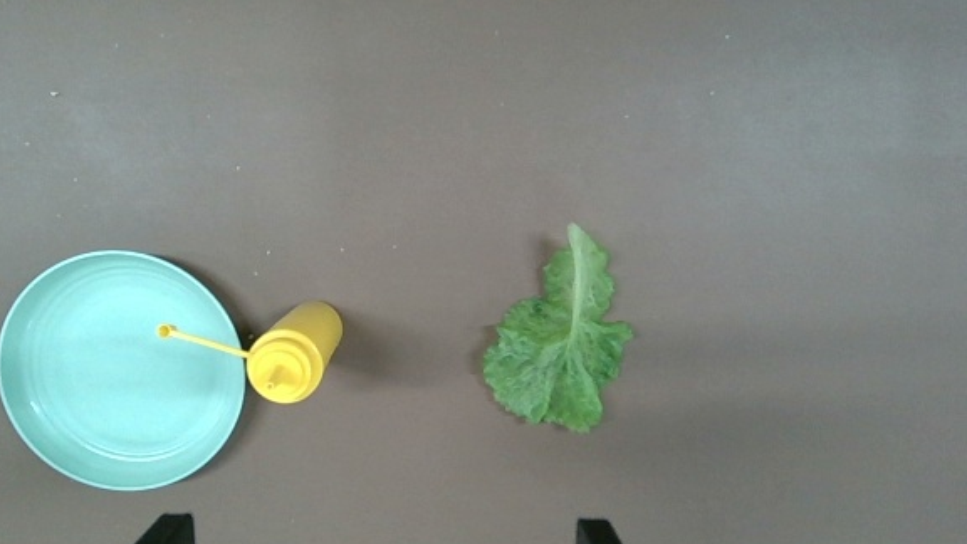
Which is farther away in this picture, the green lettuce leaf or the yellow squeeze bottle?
the green lettuce leaf
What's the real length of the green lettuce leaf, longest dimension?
6.0 inches
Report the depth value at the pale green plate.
21.2 inches
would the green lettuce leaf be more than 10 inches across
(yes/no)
no
